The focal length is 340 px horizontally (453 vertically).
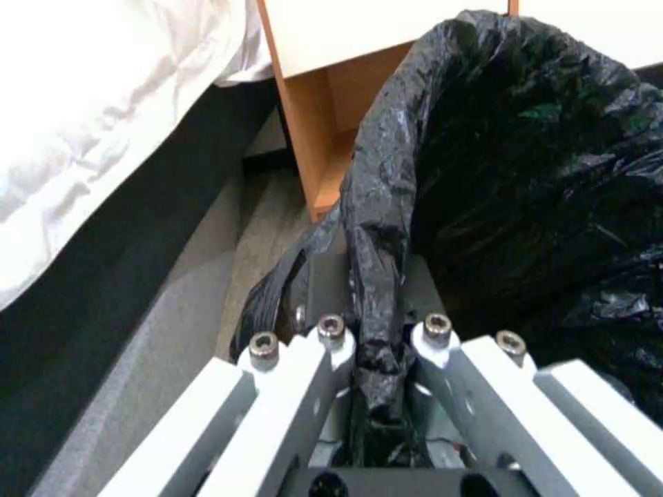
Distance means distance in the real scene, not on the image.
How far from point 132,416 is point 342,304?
363 millimetres

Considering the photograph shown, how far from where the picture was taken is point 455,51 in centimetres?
13.9

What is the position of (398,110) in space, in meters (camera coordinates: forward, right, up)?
(0.119, 0.025, 0.037)

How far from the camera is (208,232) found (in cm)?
64.5

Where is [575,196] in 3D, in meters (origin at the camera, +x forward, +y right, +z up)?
(0.182, 0.135, 0.021)

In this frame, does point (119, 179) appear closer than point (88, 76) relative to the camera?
No

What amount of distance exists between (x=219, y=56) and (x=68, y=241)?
9.89 inches

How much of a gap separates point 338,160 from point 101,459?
2.152 feet

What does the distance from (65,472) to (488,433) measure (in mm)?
367

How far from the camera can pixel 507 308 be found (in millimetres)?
209

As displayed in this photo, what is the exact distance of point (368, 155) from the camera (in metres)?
0.115

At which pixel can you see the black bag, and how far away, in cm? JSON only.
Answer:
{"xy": [376, 277], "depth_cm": 9.9}

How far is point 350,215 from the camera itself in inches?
4.29

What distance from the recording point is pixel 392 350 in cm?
9.1

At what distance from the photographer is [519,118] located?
6.62 inches

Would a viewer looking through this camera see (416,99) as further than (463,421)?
Yes

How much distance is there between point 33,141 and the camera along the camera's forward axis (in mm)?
247

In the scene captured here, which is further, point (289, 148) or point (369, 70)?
point (289, 148)
